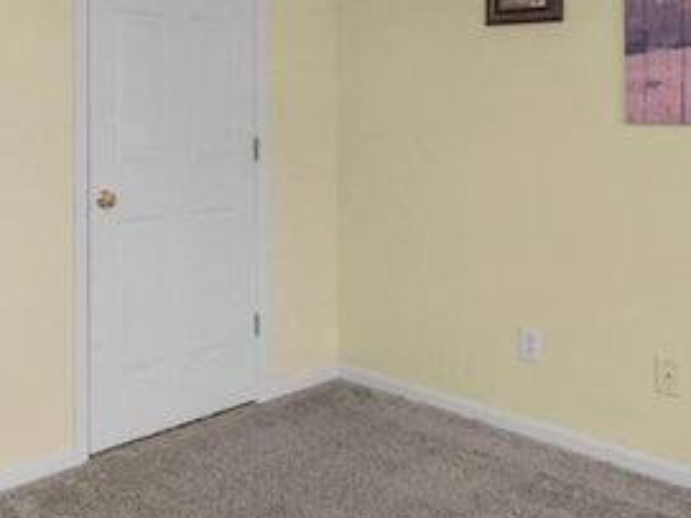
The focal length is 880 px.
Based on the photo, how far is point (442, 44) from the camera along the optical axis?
3632mm

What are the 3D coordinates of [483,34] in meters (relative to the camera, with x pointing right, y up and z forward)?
(0.54, 0.89, 3.50)

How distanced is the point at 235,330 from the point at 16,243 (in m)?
1.14

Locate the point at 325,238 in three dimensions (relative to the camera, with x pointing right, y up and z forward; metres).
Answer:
(-0.10, 0.10, 4.12)

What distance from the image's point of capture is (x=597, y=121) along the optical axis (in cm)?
327

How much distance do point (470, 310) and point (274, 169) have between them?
997mm

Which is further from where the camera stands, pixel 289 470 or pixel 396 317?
pixel 396 317

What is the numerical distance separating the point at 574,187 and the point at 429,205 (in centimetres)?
65

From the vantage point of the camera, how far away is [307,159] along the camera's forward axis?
3.97 metres

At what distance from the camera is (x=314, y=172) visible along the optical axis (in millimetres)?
4021

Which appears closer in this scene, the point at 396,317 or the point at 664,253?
the point at 664,253

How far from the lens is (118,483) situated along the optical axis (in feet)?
9.97

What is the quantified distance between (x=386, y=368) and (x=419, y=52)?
1.39 meters

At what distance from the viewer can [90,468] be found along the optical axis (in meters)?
3.14

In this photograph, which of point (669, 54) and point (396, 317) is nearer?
point (669, 54)

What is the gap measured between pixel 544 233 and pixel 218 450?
4.79ft

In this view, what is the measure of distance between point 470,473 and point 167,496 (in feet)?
3.44

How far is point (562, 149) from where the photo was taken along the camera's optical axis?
336cm

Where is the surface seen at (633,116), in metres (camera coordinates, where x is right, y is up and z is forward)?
(0.98, 0.51, 3.17)

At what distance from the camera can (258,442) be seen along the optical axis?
11.3 ft

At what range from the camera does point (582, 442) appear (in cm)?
347
